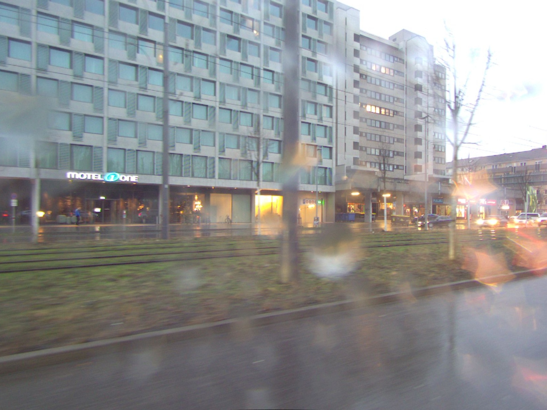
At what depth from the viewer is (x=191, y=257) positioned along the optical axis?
27.8 ft

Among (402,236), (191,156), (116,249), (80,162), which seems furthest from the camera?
(191,156)

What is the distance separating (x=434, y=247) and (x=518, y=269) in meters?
3.92

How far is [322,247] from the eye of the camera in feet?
35.4

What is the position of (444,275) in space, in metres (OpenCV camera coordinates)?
(3.45, 1.36, 6.74)

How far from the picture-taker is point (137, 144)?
34.7m

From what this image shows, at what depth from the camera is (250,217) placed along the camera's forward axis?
142 ft

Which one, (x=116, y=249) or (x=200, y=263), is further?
(x=116, y=249)

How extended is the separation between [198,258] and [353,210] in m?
48.7

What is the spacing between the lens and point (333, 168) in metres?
47.5

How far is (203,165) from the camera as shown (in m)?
38.6

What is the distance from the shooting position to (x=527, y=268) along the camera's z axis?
7811 millimetres

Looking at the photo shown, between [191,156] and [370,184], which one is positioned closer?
[191,156]

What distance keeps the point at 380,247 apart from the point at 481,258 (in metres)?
3.00

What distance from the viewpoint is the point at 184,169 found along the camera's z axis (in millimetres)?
37159

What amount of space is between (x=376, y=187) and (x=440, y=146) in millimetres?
42688

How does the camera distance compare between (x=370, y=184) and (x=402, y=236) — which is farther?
(x=370, y=184)

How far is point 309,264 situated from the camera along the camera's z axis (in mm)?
7944

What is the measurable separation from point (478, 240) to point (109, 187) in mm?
33606

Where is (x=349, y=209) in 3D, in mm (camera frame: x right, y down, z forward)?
(12575, 762, 55616)

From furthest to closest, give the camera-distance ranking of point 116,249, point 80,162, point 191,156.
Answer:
point 191,156 → point 80,162 → point 116,249

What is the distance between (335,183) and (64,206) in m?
32.5

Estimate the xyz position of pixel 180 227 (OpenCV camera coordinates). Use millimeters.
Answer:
(-8593, 1965, 31211)
